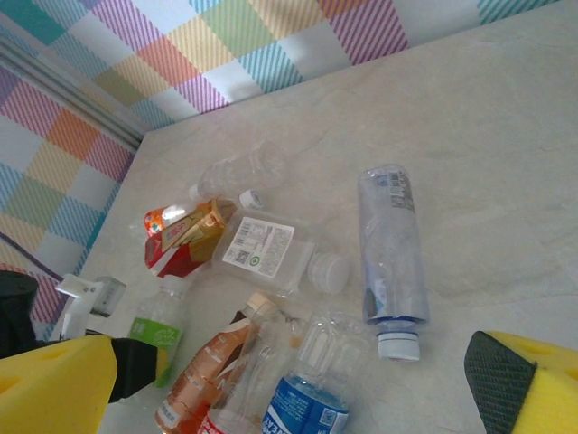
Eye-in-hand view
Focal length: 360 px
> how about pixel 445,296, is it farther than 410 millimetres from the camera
no
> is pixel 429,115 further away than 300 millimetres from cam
yes
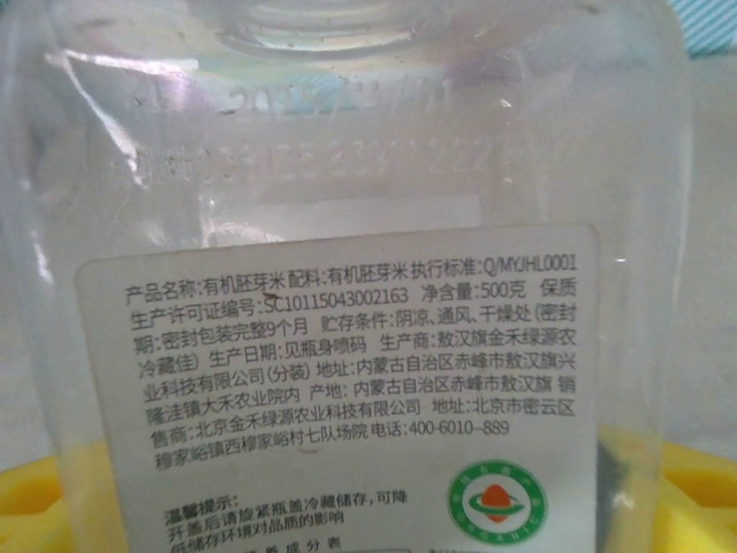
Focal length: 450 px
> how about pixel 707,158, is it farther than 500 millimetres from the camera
no
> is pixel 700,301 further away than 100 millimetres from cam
yes
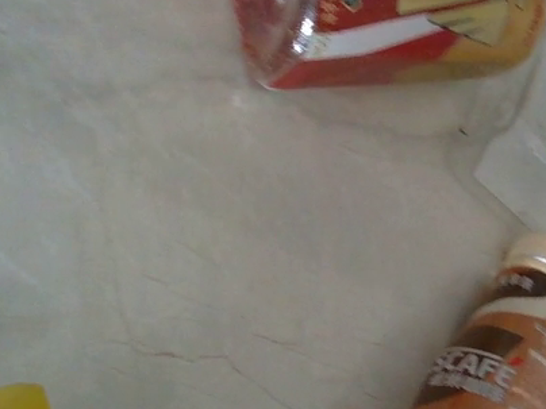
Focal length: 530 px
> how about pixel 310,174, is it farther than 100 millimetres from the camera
yes
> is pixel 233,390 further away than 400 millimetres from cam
no
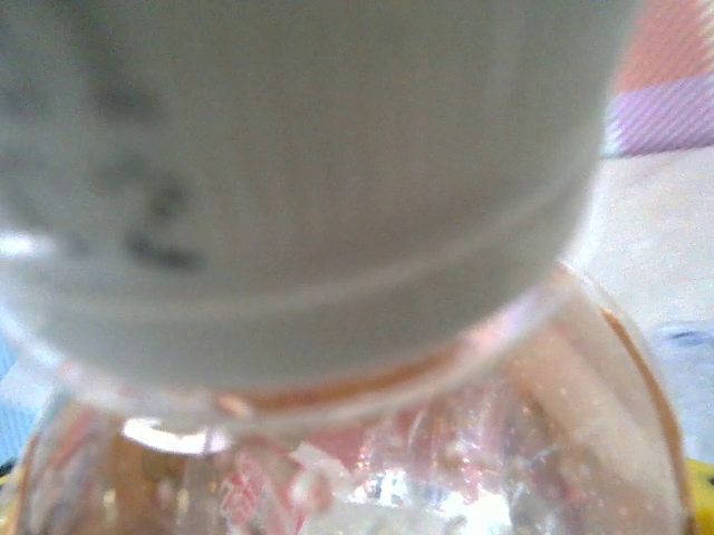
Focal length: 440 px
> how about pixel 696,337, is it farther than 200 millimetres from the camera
yes
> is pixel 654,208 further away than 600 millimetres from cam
no
